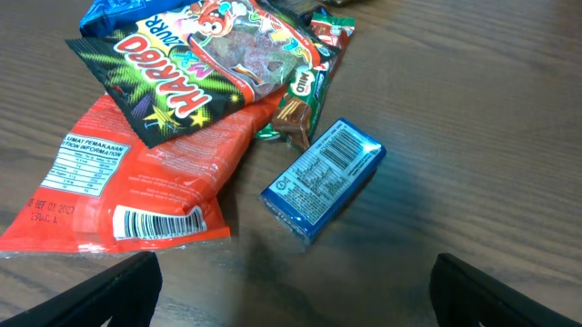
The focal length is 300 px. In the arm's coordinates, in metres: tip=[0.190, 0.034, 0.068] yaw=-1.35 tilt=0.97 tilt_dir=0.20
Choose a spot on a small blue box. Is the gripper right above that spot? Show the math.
Small blue box: at (306, 196)
Spot straight below the gripper: (286, 293)
Error right in the image ~ 0.010 m
Error up in the image ~ 0.050 m
Image right, in the arm's axes = (cos(yaw), sin(yaw)) = (cos(-1.35), sin(-1.35)) = (0.219, -0.976)
Image up, in the arm's axes = (-sin(yaw), cos(yaw)) = (0.976, 0.219)
Move = error right * image right + error up * image up = 0.010 * (0.219, -0.976) + 0.050 * (0.976, 0.219) = (0.051, 0.001) m
Goal = tip + move = (0.190, 0.034) + (0.051, 0.001) = (0.241, 0.035) m
Distance to move = sqrt(0.051**2 + 0.001**2) = 0.051 m
Lined up (within 0.02 m)? 0.051 >= 0.02, so no
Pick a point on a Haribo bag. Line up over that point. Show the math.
Haribo bag: at (195, 62)
Spot straight below the gripper: (286, 293)
Error right in the image ~ -0.066 m
Error up in the image ~ 0.142 m
Image right, in the arm's axes = (cos(yaw), sin(yaw)) = (cos(-1.35), sin(-1.35)) = (0.219, -0.976)
Image up, in the arm's axes = (-sin(yaw), cos(yaw)) = (0.976, 0.219)
Move = error right * image right + error up * image up = -0.066 * (0.219, -0.976) + 0.142 * (0.976, 0.219) = (0.124, 0.096) m
Goal = tip + move = (0.190, 0.034) + (0.124, 0.096) = (0.314, 0.130) m
Distance to move = sqrt(0.124**2 + 0.096**2) = 0.157 m
Lined up to begin with (within 0.02 m)? 0.157 >= 0.02, so no
